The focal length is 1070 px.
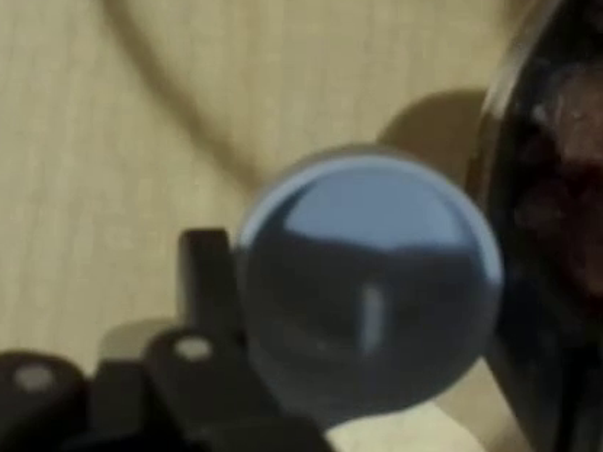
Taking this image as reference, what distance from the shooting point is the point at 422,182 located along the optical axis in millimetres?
164

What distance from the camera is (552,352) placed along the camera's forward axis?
0.480 ft

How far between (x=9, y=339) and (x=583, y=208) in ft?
0.451

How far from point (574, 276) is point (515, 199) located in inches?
0.83

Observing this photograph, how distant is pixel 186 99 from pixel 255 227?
0.083 meters

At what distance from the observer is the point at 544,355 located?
0.489 ft

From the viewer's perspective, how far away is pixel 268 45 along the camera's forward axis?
240 millimetres

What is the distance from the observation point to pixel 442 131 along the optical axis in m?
0.256

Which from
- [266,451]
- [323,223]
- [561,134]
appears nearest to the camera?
[266,451]

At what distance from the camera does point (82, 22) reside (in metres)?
0.230

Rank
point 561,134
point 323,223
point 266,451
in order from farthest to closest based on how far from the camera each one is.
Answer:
1. point 561,134
2. point 323,223
3. point 266,451

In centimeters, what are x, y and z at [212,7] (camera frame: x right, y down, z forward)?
(-2.0, -4.8, 23.4)

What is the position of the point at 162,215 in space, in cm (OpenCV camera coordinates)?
(-3.3, -0.2, 25.1)

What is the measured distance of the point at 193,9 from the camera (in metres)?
0.234

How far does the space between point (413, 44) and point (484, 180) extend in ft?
0.132

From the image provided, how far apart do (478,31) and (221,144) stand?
6.4cm

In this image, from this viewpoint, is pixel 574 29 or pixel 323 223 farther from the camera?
pixel 574 29

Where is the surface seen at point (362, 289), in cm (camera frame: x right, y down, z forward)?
(0.9, 1.0, 17.1)

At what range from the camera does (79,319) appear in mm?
258

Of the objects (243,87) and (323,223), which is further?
(243,87)

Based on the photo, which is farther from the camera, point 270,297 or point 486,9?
point 486,9

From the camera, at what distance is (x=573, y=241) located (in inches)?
9.55

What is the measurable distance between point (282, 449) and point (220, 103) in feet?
0.497
